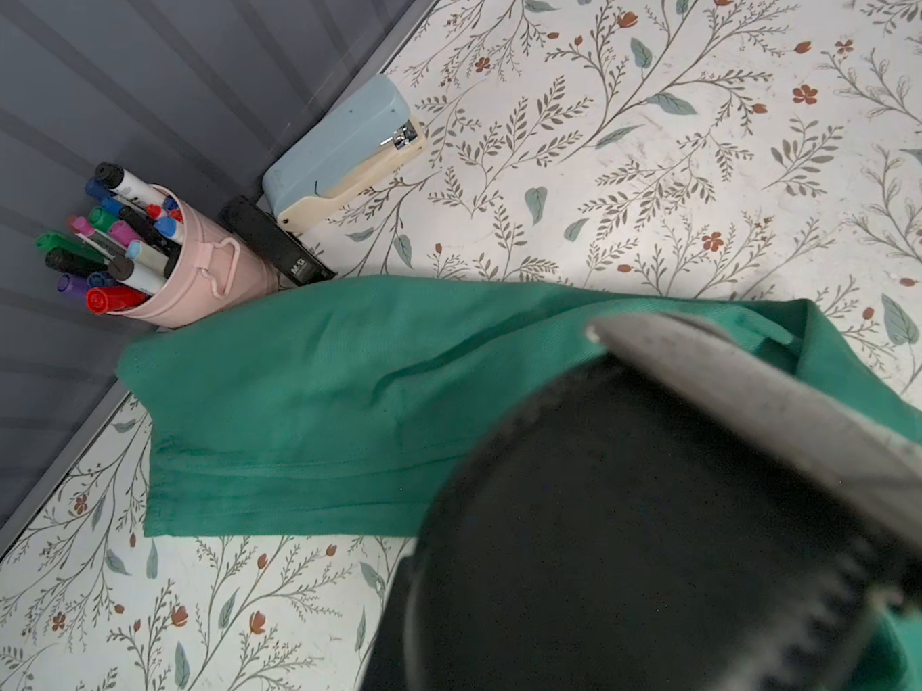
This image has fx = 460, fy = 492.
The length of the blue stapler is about 14.1 centimetres.
